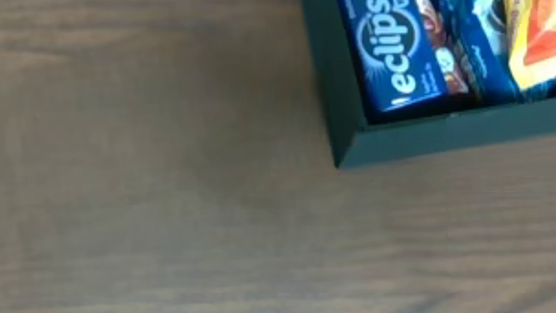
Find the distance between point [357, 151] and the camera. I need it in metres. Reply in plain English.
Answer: Point [357, 151] has a depth from the camera of 0.325 metres.
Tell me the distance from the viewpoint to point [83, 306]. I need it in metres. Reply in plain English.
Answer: The z-distance from the camera to point [83, 306] is 0.340 metres.
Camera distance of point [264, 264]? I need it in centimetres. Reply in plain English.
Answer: The z-distance from the camera to point [264, 264] is 34.9 centimetres.
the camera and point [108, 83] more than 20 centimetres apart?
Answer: Yes
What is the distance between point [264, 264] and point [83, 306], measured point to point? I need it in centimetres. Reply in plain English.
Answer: The 3D distance between point [264, 264] and point [83, 306] comes to 10.9 centimetres.
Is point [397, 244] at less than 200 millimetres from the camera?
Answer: No
